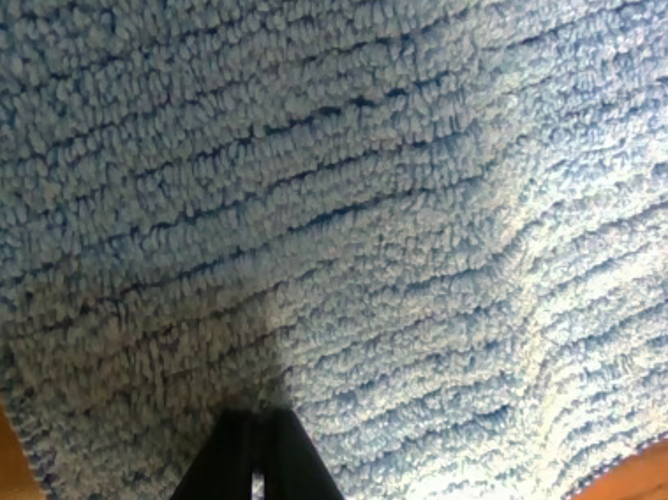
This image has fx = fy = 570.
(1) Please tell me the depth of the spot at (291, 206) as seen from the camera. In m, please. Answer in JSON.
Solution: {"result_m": 0.080}
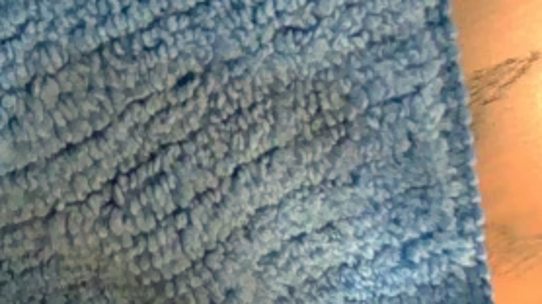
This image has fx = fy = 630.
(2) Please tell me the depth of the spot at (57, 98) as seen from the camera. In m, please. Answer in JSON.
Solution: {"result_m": 0.068}
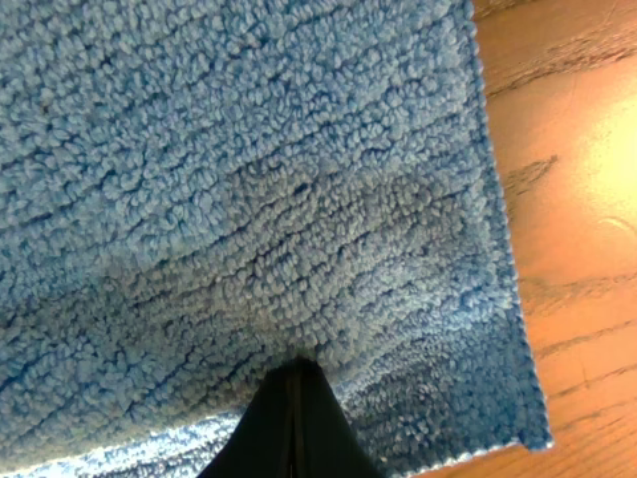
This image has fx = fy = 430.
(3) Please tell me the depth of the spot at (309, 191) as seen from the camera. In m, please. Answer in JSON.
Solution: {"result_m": 0.075}
